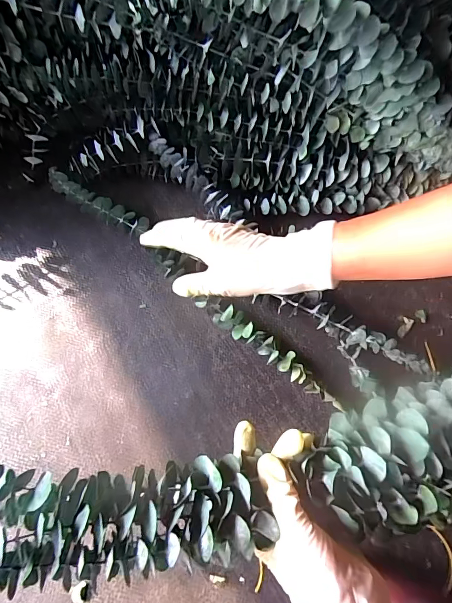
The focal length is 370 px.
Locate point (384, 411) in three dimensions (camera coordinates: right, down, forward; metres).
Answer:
(0.147, 0.102, 0.343)

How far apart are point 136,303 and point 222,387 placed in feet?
0.52

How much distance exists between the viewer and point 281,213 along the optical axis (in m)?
0.52

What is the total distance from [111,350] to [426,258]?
1.211ft

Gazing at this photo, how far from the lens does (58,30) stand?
0.46 m

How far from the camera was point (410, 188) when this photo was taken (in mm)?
503

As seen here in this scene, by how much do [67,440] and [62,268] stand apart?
223mm

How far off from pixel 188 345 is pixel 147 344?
53mm

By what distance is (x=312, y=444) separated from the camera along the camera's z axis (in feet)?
1.01

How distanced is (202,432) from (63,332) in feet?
0.72

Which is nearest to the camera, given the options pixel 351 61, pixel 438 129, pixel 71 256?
pixel 351 61

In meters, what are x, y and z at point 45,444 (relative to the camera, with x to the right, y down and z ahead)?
(-0.215, 0.171, 0.442)

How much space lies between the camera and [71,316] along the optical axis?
1.598 ft

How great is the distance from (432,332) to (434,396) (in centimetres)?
16.7

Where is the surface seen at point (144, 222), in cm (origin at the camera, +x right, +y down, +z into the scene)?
(-11.1, -10.7, 50.3)

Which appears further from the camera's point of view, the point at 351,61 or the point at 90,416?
the point at 90,416

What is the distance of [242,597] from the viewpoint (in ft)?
1.32

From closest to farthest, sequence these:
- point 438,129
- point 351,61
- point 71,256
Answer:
point 351,61, point 438,129, point 71,256

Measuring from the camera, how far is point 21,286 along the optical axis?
495mm

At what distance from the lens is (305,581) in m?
0.25

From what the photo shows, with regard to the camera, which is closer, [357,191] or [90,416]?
[90,416]

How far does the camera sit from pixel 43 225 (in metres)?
0.52

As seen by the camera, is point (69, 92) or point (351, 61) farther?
point (69, 92)
